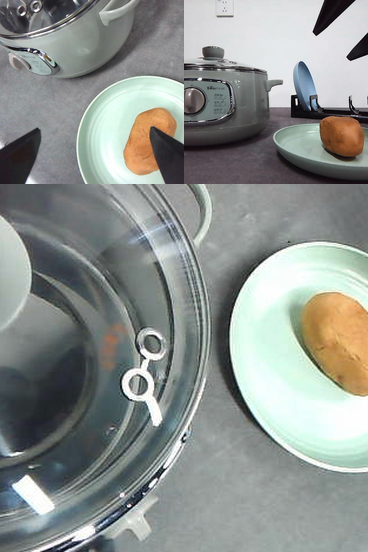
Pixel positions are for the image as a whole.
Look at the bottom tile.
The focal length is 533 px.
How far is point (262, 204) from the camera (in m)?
0.488
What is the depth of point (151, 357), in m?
0.257
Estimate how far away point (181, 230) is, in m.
0.292
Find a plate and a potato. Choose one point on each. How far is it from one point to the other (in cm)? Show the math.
Plate: pixel (270, 390), depth ~ 44.6 cm
Potato: pixel (349, 343), depth ~ 43.7 cm
Offset across the image ~ 7.5 cm
Depth offset = 44.6 - 43.7 = 0.9 cm
Straight-line distance = sqrt(offset across the image**2 + depth offset**2) = sqrt(7.5**2 + 0.9**2) = 7.6 cm
